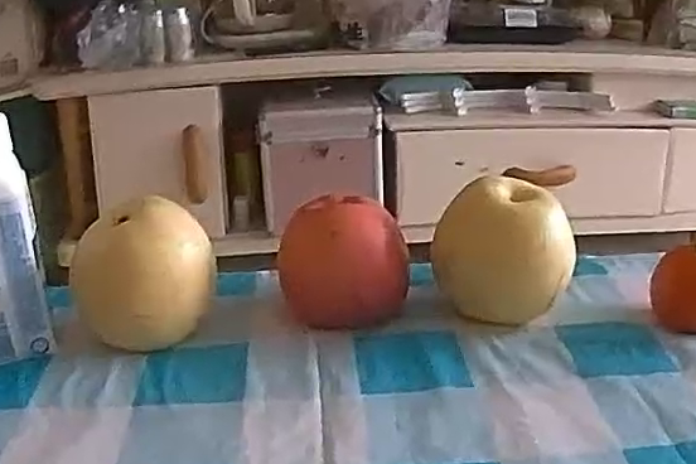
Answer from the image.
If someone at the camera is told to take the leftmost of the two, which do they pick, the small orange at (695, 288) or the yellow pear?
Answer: The yellow pear.
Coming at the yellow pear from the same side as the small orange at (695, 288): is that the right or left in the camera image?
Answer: Right.
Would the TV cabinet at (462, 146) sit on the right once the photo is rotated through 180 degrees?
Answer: No.
